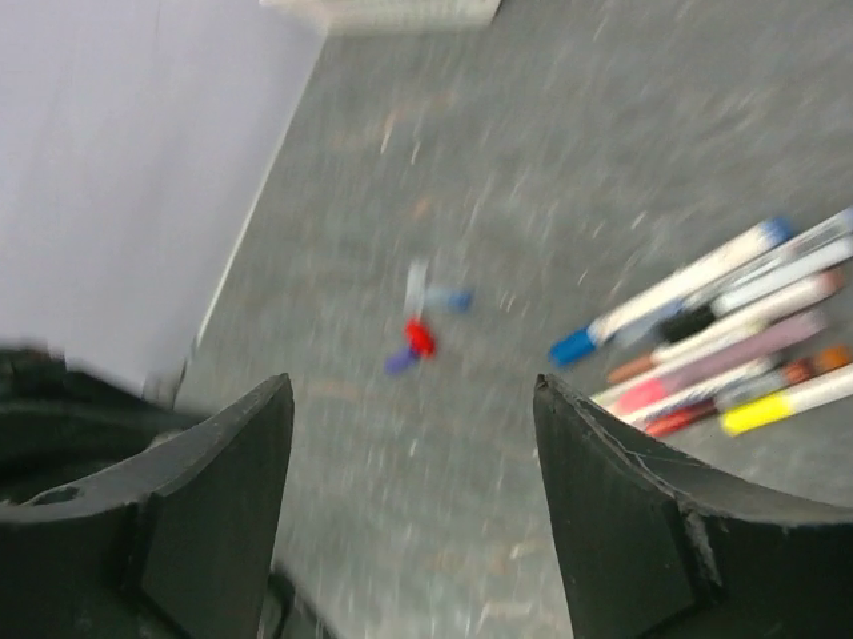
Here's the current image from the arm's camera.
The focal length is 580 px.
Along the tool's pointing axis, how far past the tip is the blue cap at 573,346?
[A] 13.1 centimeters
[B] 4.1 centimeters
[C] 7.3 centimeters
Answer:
A
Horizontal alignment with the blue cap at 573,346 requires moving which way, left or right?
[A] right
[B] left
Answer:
A
